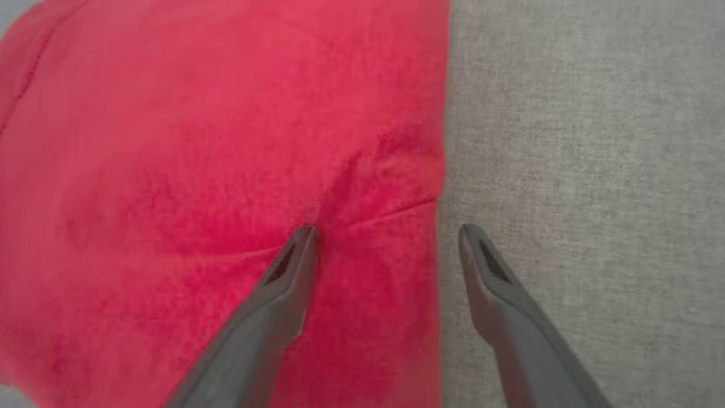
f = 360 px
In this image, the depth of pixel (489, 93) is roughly 12 cm.
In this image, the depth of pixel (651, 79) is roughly 10 cm.
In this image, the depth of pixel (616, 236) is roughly 10 cm.
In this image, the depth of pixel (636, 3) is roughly 11 cm.
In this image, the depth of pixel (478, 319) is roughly 8 cm.
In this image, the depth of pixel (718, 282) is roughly 8 cm.
